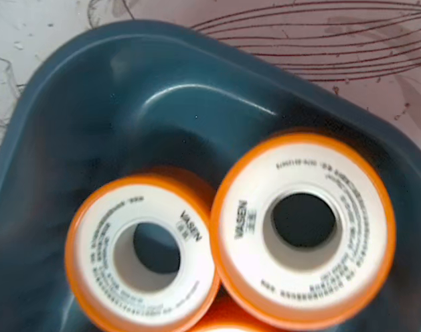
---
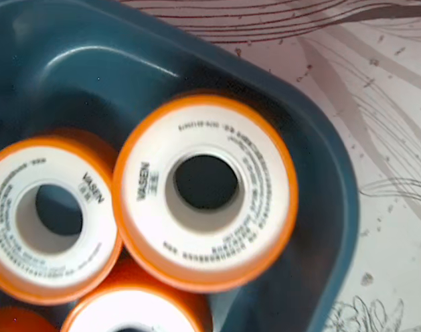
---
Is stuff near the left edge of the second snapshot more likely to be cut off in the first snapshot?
no

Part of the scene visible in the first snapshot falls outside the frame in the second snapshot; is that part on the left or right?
left

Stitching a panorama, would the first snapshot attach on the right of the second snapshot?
no

